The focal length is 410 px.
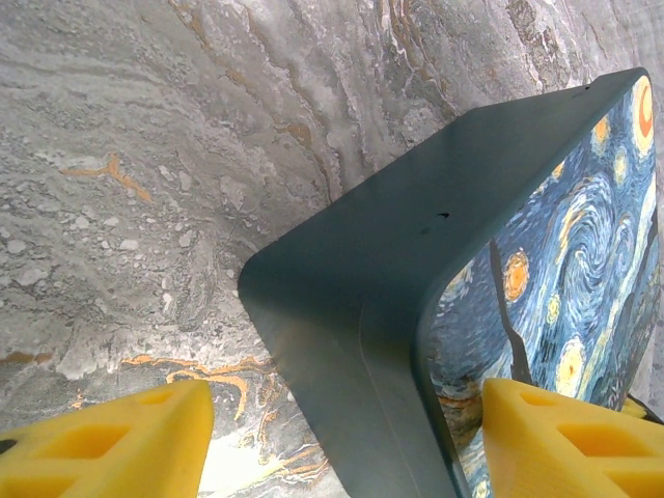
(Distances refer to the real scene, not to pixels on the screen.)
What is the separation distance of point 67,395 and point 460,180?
4.85 inches

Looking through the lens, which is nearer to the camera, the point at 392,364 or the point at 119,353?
the point at 392,364

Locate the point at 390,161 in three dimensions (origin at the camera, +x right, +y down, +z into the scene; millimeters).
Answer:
(23, -38, 177)

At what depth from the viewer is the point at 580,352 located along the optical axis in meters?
0.14

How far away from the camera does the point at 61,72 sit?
0.10 m

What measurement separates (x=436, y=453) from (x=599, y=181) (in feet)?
0.34

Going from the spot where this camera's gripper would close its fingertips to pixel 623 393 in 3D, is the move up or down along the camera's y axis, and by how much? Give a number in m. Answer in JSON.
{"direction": "down", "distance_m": 0.029}

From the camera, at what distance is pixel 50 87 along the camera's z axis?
3.82 inches

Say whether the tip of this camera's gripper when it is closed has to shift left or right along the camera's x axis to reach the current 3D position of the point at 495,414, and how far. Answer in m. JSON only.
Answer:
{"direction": "right", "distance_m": 0.031}

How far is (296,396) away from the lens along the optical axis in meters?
0.15

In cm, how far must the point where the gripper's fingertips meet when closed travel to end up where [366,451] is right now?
3.6

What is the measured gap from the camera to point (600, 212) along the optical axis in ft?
0.45

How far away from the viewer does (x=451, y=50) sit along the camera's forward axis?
20.1cm

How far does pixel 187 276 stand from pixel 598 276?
0.449 feet

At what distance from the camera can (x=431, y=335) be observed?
77 mm

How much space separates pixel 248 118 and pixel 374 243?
0.204 ft

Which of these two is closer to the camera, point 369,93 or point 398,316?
point 398,316

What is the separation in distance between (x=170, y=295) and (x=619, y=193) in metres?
0.16

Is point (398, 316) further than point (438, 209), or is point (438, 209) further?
point (438, 209)

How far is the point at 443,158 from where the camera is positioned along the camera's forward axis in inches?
5.96

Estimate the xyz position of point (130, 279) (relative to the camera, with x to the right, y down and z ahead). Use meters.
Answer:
(-0.057, 0.008, 0.112)

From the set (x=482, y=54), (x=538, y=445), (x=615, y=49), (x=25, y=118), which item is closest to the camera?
(x=538, y=445)

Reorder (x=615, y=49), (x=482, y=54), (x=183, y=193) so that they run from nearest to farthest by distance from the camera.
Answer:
(x=183, y=193) < (x=482, y=54) < (x=615, y=49)

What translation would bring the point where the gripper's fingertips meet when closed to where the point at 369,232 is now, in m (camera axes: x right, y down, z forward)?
(0.008, -0.040, 0.019)

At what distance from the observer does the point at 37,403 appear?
0.10 m

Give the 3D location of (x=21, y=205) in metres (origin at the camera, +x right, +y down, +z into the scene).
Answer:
(-0.075, -0.010, 0.095)

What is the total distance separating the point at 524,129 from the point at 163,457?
5.71 inches
